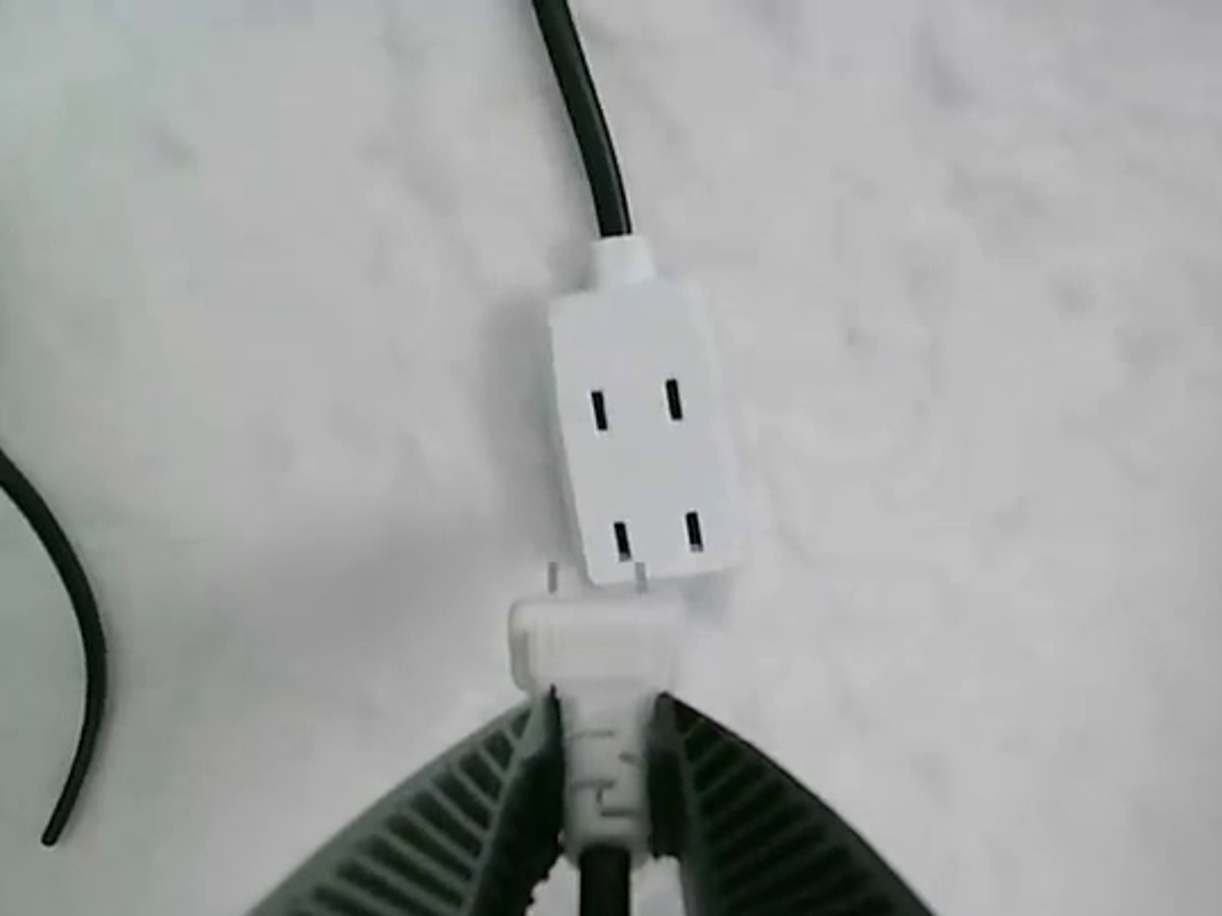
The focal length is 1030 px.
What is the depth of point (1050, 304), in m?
0.172
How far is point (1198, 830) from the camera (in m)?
0.213
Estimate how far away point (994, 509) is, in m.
0.186
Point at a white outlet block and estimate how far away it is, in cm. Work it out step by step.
Position in the image: (645, 454)
Opposite edges: (609, 239), (668, 578)
Size in the image = √((668 − 609)² + (578 − 239)²) = 344 px
Actual size ≈ 5.9 cm
Depth = focal length × actual size ÷ size in the image = 1030 × 5.9 ÷ 344 = 17.7 cm
